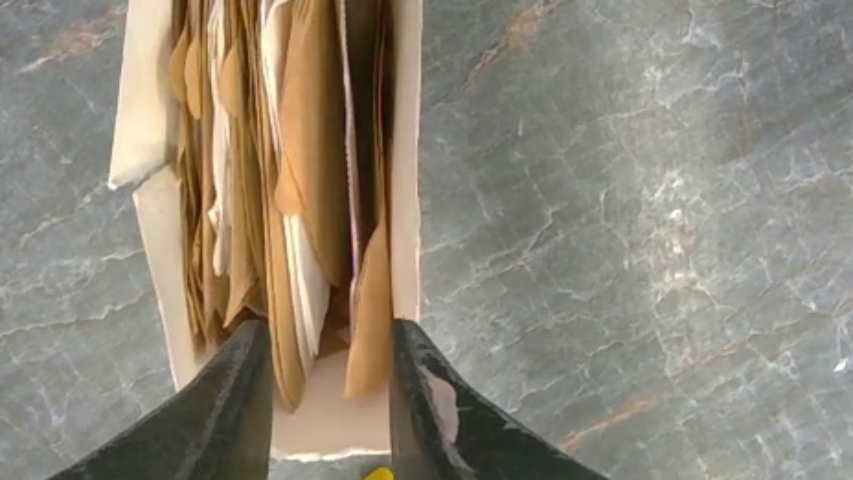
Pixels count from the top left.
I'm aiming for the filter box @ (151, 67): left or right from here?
To grasp the filter box @ (151, 67), the jaws have to slide left.
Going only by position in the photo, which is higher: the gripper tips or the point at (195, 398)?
In the photo, the gripper tips appear higher than the point at (195, 398).
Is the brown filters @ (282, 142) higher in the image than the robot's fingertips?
Yes.
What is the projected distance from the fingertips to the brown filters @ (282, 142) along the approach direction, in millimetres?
The approach depth from the fingertips to the brown filters @ (282, 142) is about 49 millimetres.
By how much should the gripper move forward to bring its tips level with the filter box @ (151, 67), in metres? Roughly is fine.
The filter box @ (151, 67) lies ahead of the gripper tips, along the gripper axis, by 0.06 metres.
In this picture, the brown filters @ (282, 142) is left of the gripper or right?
Horizontally, the brown filters @ (282, 142) is offset from the gripper to the left.
